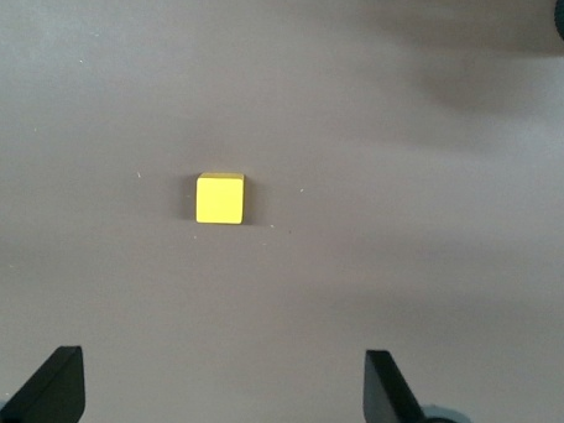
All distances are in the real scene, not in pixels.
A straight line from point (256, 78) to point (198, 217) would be 171 millimeters long.
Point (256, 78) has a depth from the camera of 541 millimeters.
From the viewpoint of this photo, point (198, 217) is 517 millimeters away.
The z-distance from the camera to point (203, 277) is 585 millimeters.
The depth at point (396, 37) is 540 millimeters.
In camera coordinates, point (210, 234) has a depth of 575 millimeters.
